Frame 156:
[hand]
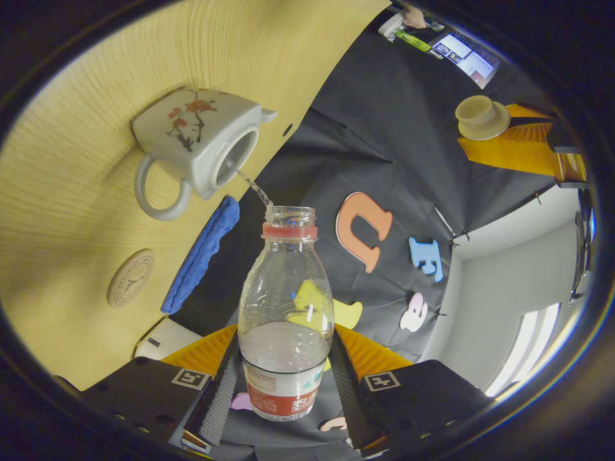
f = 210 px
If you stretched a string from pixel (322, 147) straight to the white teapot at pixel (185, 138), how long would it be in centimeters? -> Around 90.1 centimetres, point to point.
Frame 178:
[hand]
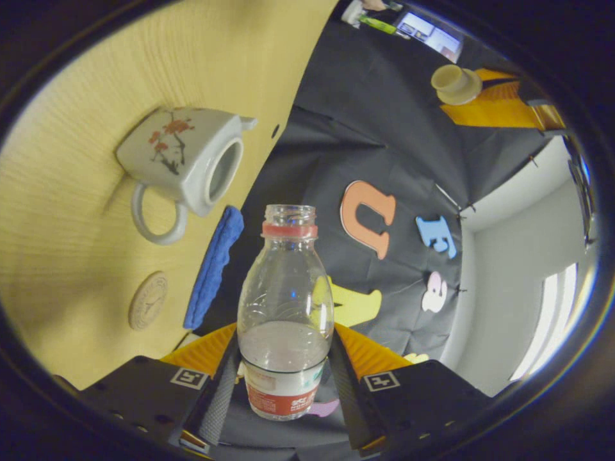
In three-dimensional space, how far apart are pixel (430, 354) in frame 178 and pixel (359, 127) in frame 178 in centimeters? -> Estimated: 145.4 centimetres.
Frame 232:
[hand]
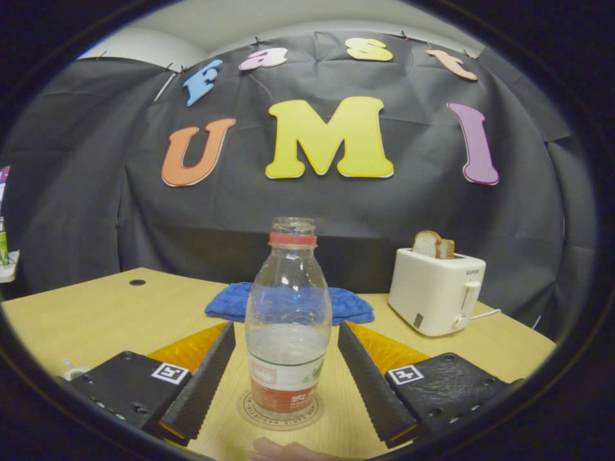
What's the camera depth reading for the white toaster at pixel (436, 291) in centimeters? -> Roughly 29.5 centimetres.
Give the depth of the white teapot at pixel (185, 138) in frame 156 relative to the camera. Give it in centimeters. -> Close to 7.1 centimetres.
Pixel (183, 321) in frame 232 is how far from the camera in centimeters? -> 31.9 centimetres or so.
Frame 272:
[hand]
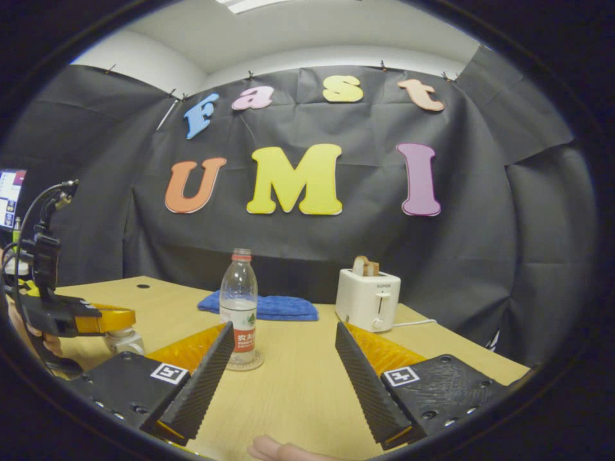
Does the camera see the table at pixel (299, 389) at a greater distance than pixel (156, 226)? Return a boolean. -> False
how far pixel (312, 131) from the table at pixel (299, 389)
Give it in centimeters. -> About 93.5 centimetres, straight-line.
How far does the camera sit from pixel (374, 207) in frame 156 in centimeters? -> About 96.2 centimetres.
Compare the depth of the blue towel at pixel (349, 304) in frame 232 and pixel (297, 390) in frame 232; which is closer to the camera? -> Going with pixel (297, 390) in frame 232.
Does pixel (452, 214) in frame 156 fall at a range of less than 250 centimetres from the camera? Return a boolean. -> True
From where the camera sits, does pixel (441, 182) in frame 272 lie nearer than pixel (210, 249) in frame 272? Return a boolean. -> True
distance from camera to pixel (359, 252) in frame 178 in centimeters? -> I'd say 81.6 centimetres.
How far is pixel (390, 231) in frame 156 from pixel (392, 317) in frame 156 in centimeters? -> Looks like 48.9 centimetres.
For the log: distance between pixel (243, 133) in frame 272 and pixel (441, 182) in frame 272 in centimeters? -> 88.2 centimetres
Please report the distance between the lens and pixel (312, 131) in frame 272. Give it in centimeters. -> The camera is 78.1 centimetres from pixel (312, 131) in frame 272.
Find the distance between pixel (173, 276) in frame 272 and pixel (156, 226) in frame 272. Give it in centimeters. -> Close to 29.8 centimetres.
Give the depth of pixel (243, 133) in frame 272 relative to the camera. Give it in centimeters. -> Its depth is about 85.9 centimetres.
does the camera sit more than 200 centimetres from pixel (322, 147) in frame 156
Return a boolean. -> False
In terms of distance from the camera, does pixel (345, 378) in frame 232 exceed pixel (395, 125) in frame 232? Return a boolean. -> False
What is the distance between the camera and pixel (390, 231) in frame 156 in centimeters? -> It's about 99.1 centimetres away.
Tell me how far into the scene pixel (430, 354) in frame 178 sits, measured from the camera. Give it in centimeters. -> Maybe 82.3 centimetres.
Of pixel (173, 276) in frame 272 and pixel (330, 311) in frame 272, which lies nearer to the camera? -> Pixel (330, 311) in frame 272 is nearer.
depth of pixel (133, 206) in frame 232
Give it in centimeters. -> Close to 70.8 centimetres.
